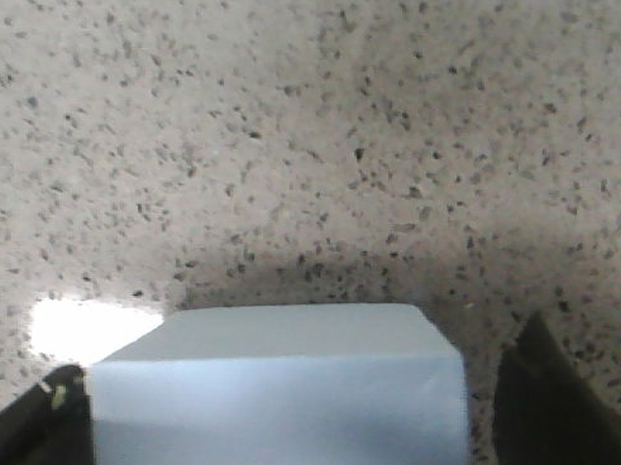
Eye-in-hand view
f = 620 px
Relative to the camera, point (106, 416) sits at a depth of 3.8 inches.
The 3D distance between point (105, 434) and point (209, 450) comes to 0.7 inches.
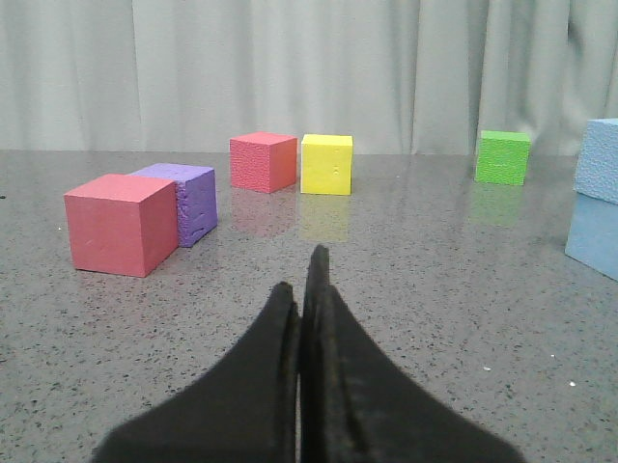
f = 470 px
Relative to the camera, point (318, 196) sits at a depth of 22.2 inches.
The 3D distance between point (388, 147) and point (318, 196) comes to 10.9 inches.
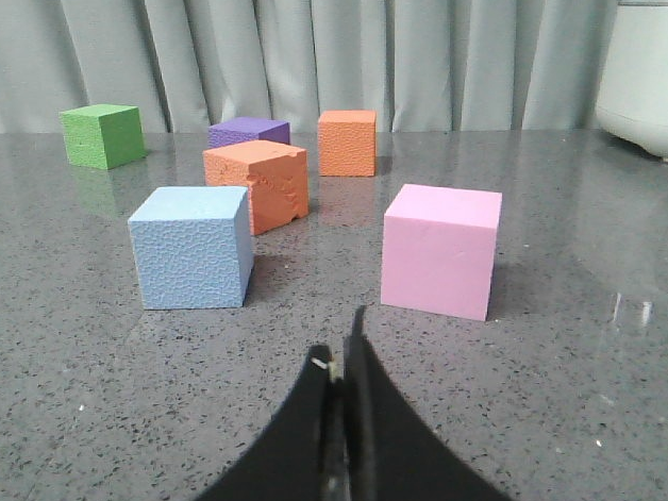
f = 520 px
Relative to the camera, point (89, 33) sits at a depth of 27.5 inches.
The 3D distance between point (167, 417) and point (103, 446) comes to 1.1 inches.
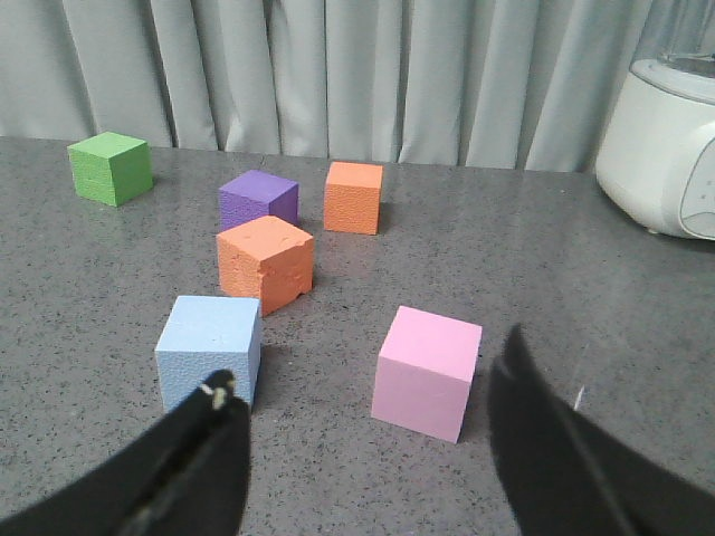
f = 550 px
Relative to the camera, point (198, 290) sits at a depth of 20.0 inches.
The 3D distance between point (714, 286) and point (713, 277) comes to 0.8 inches.
